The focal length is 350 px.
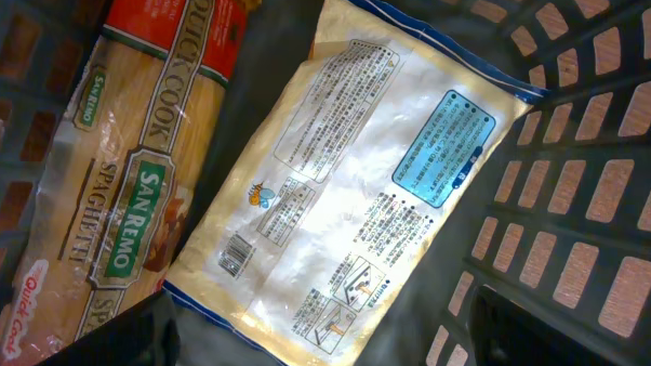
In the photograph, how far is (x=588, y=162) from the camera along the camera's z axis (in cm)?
15.5

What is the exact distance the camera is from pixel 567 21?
17.3 centimetres

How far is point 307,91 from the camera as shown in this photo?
20.3 cm

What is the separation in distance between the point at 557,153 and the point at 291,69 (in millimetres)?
161

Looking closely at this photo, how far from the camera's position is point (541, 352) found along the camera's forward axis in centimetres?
6.6

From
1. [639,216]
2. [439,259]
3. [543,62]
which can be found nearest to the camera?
[639,216]

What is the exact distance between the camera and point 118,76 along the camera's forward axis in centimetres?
17.4

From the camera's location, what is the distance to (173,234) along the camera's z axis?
0.694 ft

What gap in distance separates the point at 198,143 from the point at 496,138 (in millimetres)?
174

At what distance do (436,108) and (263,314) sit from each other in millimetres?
164

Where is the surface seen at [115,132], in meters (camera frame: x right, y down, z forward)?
(-0.109, -0.026, 0.180)

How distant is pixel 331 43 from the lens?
202 mm

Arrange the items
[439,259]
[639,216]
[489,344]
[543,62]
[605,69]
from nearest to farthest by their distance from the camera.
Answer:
[489,344], [639,216], [605,69], [543,62], [439,259]

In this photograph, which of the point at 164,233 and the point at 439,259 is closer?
the point at 164,233

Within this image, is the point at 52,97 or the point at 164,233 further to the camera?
the point at 164,233

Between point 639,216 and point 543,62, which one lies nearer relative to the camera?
point 639,216

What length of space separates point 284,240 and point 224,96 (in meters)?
0.103

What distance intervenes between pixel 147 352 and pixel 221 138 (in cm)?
17.4

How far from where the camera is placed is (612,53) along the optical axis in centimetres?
15.6

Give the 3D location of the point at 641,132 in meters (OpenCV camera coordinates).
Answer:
(0.123, -0.020, 0.135)

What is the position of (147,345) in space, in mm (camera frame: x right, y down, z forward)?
(-41, 38, 80)

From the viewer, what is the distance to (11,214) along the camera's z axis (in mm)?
172

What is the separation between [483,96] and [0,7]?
0.734 ft
